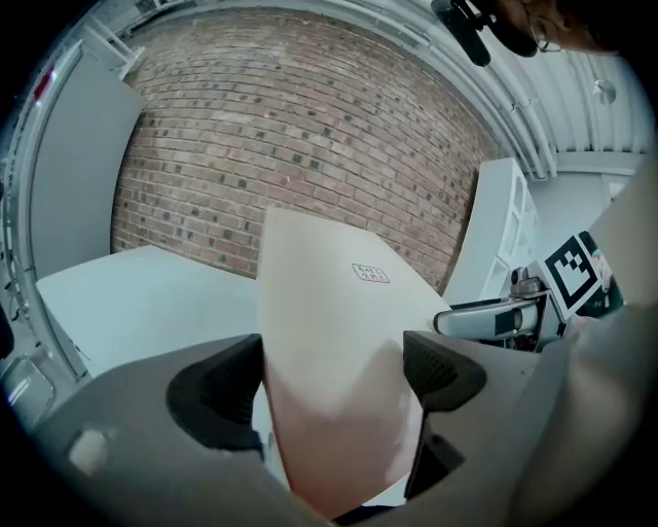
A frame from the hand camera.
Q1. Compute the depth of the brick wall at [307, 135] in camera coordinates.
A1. 577 mm

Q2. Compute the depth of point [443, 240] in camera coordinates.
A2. 876 mm

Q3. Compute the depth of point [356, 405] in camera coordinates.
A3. 60 mm

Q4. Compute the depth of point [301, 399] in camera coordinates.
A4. 61 mm

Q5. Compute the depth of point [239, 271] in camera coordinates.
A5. 663 mm

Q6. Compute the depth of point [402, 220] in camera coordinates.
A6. 775 mm

